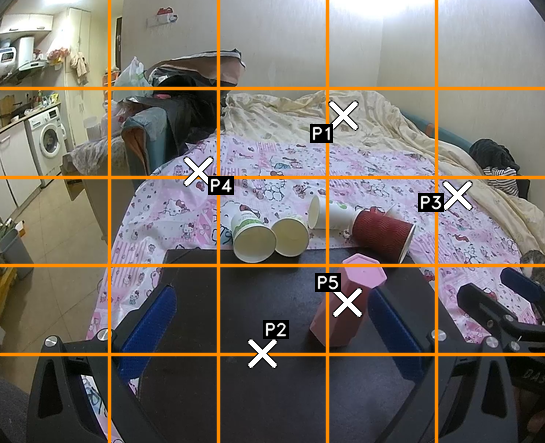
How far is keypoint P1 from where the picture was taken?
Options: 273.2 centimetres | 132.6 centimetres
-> 132.6 centimetres
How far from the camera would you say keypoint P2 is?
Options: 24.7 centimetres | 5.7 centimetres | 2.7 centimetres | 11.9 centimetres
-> 24.7 centimetres
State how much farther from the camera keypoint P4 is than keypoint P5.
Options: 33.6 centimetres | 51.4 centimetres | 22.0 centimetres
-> 33.6 centimetres
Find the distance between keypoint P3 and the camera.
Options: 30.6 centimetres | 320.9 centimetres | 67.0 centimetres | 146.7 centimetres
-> 67.0 centimetres
